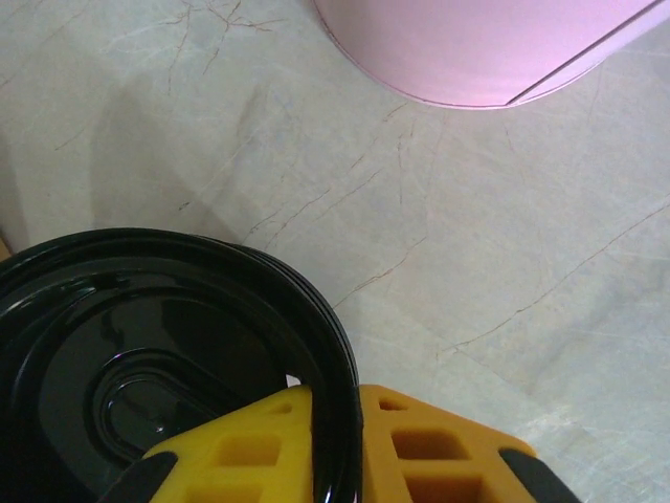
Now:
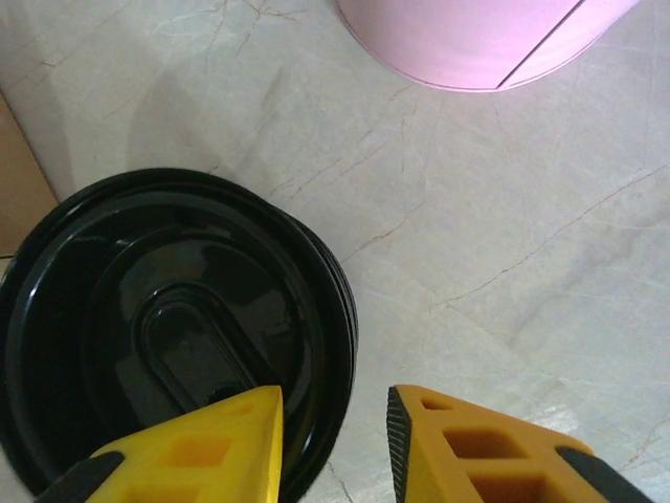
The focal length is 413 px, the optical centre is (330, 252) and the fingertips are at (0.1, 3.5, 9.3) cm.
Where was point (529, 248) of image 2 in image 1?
[547, 285]
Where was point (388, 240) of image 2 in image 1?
[388, 280]
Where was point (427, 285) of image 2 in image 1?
[433, 329]
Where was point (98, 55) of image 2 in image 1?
[45, 77]
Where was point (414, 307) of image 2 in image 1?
[419, 354]
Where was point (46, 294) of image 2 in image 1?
out of view
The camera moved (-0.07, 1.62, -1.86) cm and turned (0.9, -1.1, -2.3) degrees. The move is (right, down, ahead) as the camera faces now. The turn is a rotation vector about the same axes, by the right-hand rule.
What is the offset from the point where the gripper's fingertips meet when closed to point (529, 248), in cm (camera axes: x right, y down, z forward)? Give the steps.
In image 1: (547, 285)
Lens distortion: small
Without the rotation = (547, 285) rotated by (-0.9, 1.1, 2.3) degrees = (556, 301)
Parallax in y = 301 - 248 = 53 px
Pixels from centre = 301 - 252 = 49 px
Depth = (focal length · move down - pixels from centre · move ahead) / parallax = (413 · 1.62 - 49 · (-1.86)) / 53 = (669.06 - (-91.14)) / 53 = 760.2 / 53 = 14.3 cm
Right of the camera = (x - centre x) · depth / focal length = (529 - 330) · 14.3 / 413 = 6.9 cm
Down from the camera = (y - centre y) · depth / focal length = (248 - 252) · 14.3 / 413 = -0.1 cm
From the fingertips = (right, down, depth) - fingertips = (6.9, -0.1, 14.3) - (0.1, 3.5, 9.3) = (6.8, -3.6, 5.0) cm
If I closed now, would that point be between the fingertips? no
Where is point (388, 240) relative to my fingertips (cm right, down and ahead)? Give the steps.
In image 1: (388, 280)
Lens distortion: small
Without the rotation = (388, 280) rotated by (-0.9, 1.1, 2.3) degrees = (395, 289)
Parallax in y = 289 - 240 = 49 px
Pixels from centre = 289 - 252 = 37 px
Depth = (focal length · move down - pixels from centre · move ahead) / parallax = (413 · 1.62 - 37 · (-1.86)) / 49 = (669.06 - (-68.82)) / 49 = 737.88 / 49 = 15.1 cm
Right of the camera = (x - centre x) · depth / focal length = (388 - 330) · 15.1 / 413 = 2.1 cm
Down from the camera = (y - centre y) · depth / focal length = (240 - 252) · 15.1 / 413 = -0.4 cm
From the fingertips = (right, down, depth) - fingertips = (2.1, -0.4, 15.1) - (0.1, 3.5, 9.3) = (2.0, -3.9, 5.8) cm
If I closed now, would that point be between the fingertips? no
